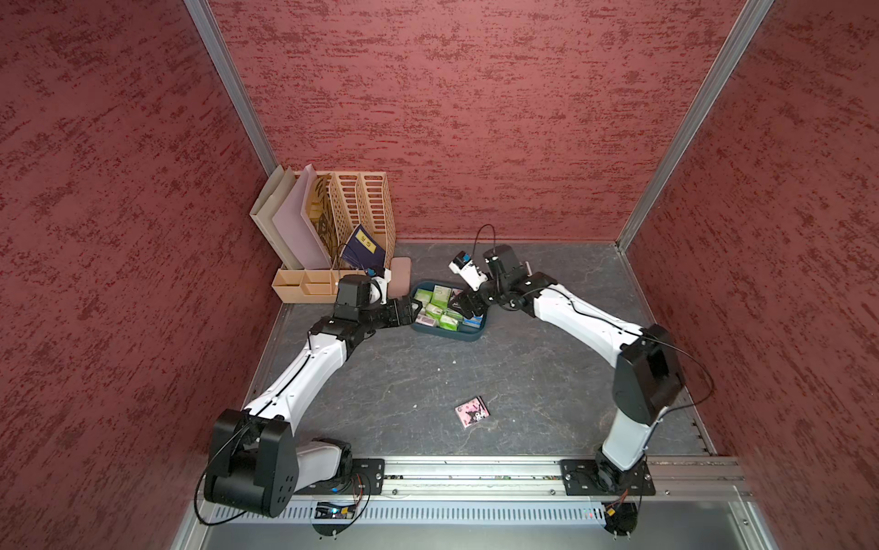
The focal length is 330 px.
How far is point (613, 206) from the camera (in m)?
1.15
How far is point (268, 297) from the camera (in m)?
1.03
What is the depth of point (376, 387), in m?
0.89
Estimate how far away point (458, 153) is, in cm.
99.6
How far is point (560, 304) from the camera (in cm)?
58.5
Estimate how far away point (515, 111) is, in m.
0.89
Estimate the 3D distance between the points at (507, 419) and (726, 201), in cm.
76.3
